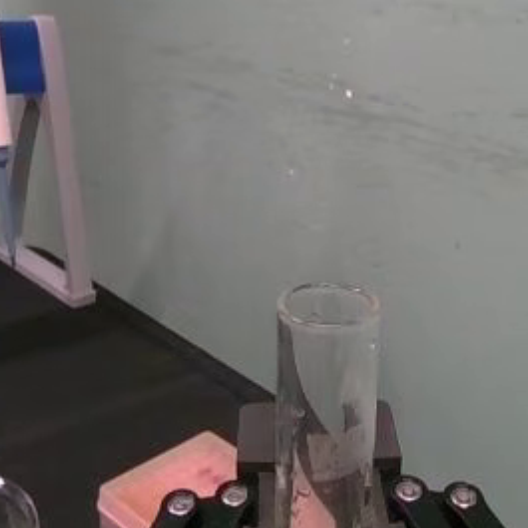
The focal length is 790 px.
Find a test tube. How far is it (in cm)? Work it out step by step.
Position in the image: (321, 365)
Edges: (276, 434), (374, 438)
Apparent size = √((374 - 276)² + (438 - 434)²) = 98 px
Physical size ≈ 1.8 cm
Depth = focal length × physical size / apparent size = 790 × 1.8 / 98 = 14.5 cm
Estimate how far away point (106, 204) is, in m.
1.332
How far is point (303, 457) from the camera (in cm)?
14.5
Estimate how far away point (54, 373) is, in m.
0.640
